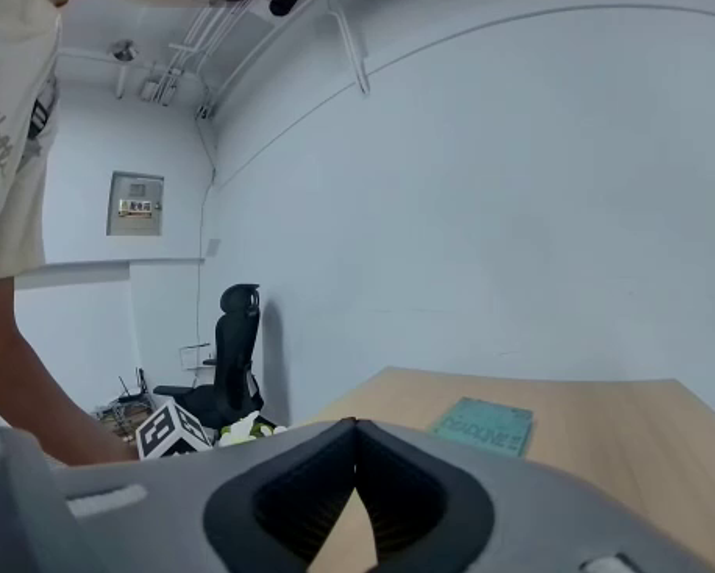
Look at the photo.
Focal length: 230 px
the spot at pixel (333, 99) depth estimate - 1082 millimeters
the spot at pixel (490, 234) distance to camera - 712 millimeters
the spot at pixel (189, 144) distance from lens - 1751 millimeters
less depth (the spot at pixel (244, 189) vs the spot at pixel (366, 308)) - the spot at pixel (366, 308)
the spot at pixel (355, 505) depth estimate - 264 millimeters
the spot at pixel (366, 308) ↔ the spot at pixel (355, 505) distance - 782 millimeters
